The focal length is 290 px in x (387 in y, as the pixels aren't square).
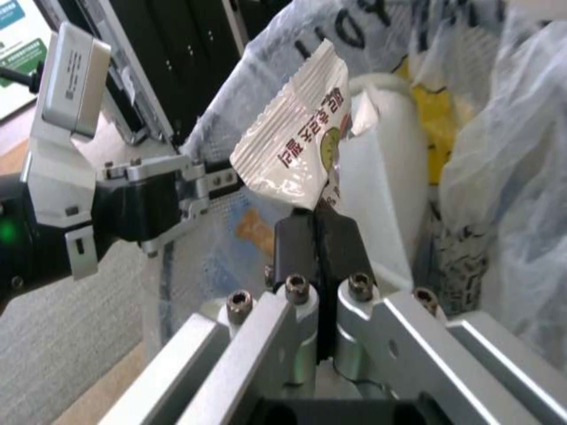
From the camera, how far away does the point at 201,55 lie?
1.19m

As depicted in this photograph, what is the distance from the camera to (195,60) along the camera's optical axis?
1.18 meters

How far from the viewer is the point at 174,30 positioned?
111.6 centimetres

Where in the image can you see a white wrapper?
(295,151)

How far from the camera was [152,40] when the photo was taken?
3.575ft

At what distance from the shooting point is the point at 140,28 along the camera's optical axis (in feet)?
3.48

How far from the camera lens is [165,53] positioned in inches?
44.26

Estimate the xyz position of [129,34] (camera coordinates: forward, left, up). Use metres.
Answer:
(1.049, 0.561, 0.494)

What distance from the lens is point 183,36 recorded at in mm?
1138

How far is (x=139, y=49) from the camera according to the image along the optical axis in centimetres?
107.8
